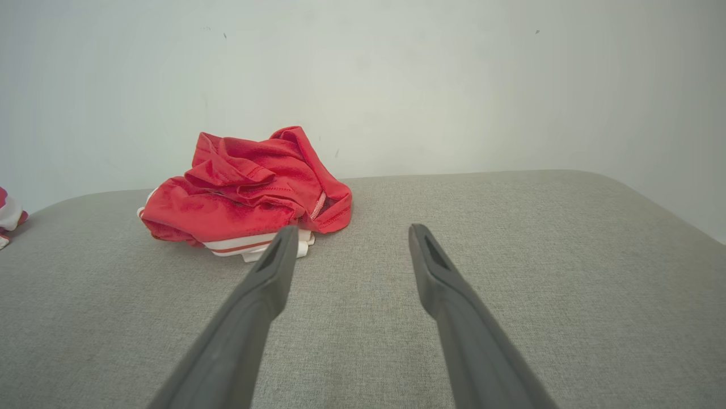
camera depth of the spot at (553, 374) - 16.7 centimetres
the spot at (74, 342) range from camera - 21.0 centimetres
depth at the spot at (334, 204) - 31.6 centimetres
distance from the spot at (432, 74) to the spot at (503, 26) - 13.9 centimetres
farther item, the spot at (617, 373) vs the spot at (503, 26) - the spot at (503, 26)
viewer distance to the spot at (79, 66) - 55.3 centimetres
the spot at (432, 74) camera range - 51.2 centimetres
Distance (the spot at (334, 204), the spot at (79, 66)) - 71.4 centimetres
